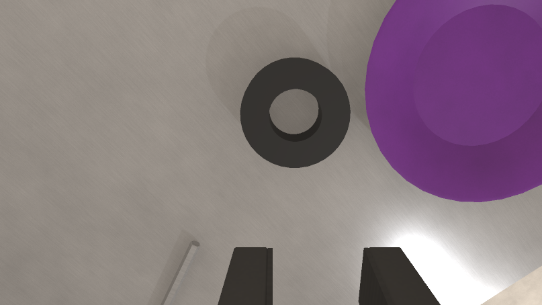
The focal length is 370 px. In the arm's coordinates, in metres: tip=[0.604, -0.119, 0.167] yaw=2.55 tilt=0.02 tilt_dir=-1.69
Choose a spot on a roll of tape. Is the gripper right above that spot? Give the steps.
Roll of tape: at (306, 141)
Going straight down, the gripper lands at: (289, 119)
Offset right in the image ≈ 0.009 m
Offset up in the image ≈ -0.010 m
Image right, in the arm's axes = (cos(yaw), sin(yaw)) = (cos(2.55), sin(2.55)) = (-0.830, 0.558)
Image up, in the arm's axes = (-sin(yaw), cos(yaw)) = (-0.558, -0.830)
Move = offset right × image right + offset up × image up = 0.009 × (-0.830, 0.558) + (-0.010) × (-0.558, -0.830) = (-0.002, 0.013) m
Goal = tip + move = (0.604, -0.119) + (-0.002, 0.013) = (0.602, -0.106) m
Length of the move = √((-0.002)² + 0.013²) = 0.013 m
Lined up (within 0.02 m)? 0.013 < 0.02, so yes
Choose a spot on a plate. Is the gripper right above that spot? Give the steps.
Plate: at (472, 94)
Going straight down, the gripper lands at: (289, 119)
Offset right in the image ≈ 0.115 m
Offset up in the image ≈ 0.018 m
Image right, in the arm's axes = (cos(yaw), sin(yaw)) = (cos(2.55), sin(2.55)) = (-0.830, 0.558)
Image up, in the arm's axes = (-sin(yaw), cos(yaw)) = (-0.558, -0.830)
Move = offset right × image right + offset up × image up = 0.115 × (-0.830, 0.558) + 0.018 × (-0.558, -0.830) = (-0.105, 0.049) m
Goal = tip + move = (0.604, -0.119) + (-0.105, 0.049) = (0.499, -0.070) m
Length of the move = √((-0.105)² + 0.049²) = 0.116 m
Lined up (within 0.02 m)? 0.116 ≥ 0.02, so no
